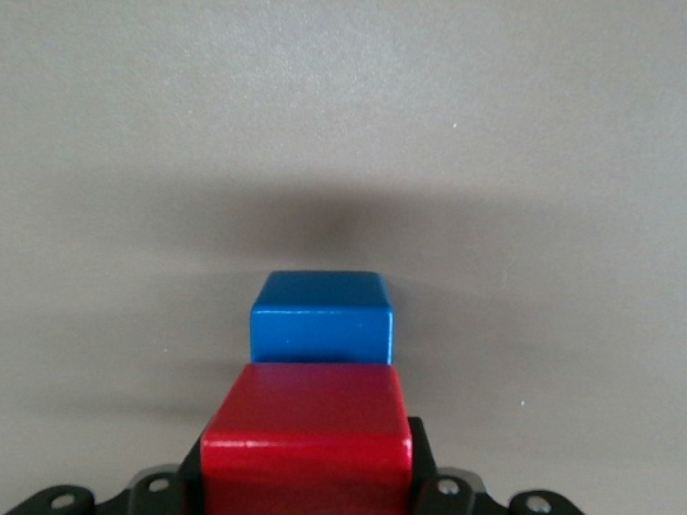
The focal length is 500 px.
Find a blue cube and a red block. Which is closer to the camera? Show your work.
Blue cube: at (325, 318), depth ≈ 17.1 cm
Red block: at (307, 440), depth ≈ 11.8 cm
Comparison: 11.8 < 17.1
Closer: red block
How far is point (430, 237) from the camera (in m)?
0.212
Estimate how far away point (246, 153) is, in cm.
20.1
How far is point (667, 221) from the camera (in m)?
0.214
